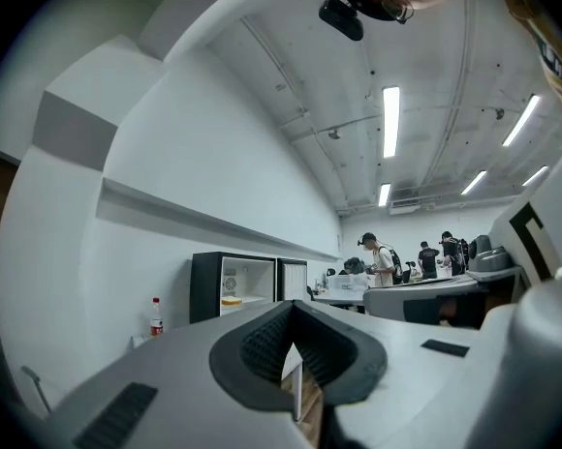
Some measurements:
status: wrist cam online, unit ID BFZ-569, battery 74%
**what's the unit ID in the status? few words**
BFZ-569

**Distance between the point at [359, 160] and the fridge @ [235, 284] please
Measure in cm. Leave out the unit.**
304

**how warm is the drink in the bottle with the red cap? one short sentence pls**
I can't tell the drink's temperature from a photo.

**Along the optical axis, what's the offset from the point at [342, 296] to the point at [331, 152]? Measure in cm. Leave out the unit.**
77

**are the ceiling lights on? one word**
Yes

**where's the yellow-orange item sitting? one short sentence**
It's inside the small open fridge.

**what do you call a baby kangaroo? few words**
A joey

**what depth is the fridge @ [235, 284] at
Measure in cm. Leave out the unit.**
89

